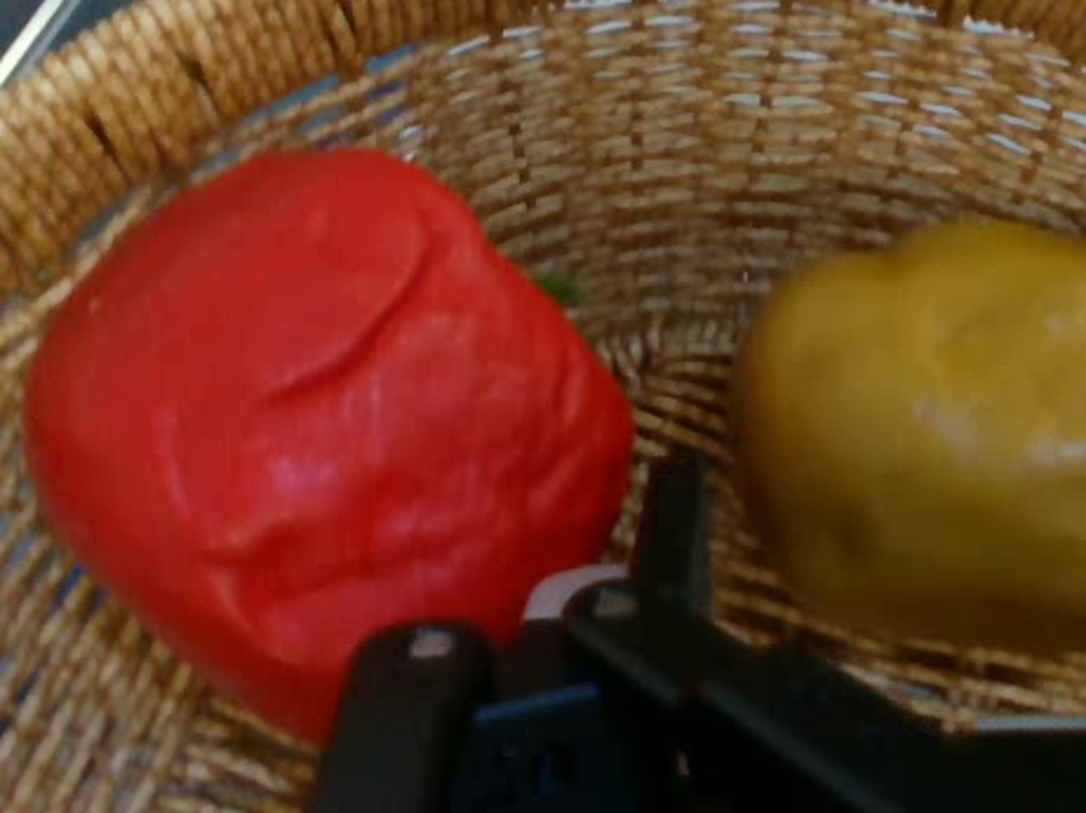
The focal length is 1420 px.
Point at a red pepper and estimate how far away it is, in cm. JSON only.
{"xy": [318, 417], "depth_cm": 16.7}
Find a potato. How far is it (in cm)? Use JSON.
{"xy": [1049, 431], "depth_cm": 18.3}
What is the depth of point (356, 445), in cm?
16.7
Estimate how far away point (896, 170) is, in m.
0.247
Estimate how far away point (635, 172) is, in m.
0.246
